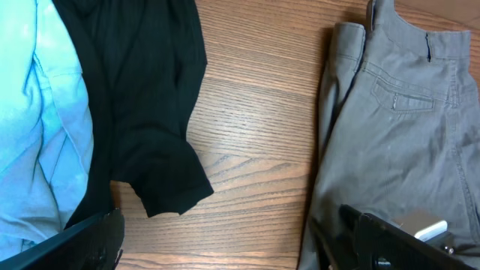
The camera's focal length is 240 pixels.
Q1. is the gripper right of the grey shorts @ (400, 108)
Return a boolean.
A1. False

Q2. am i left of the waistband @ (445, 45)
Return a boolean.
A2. True

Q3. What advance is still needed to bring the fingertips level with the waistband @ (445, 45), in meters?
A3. 0.311 m.

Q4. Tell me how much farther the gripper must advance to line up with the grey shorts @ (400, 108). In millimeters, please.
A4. 259 mm more.

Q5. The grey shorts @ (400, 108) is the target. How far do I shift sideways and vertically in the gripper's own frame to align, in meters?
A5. Shift 0.230 m right and 0.046 m down.

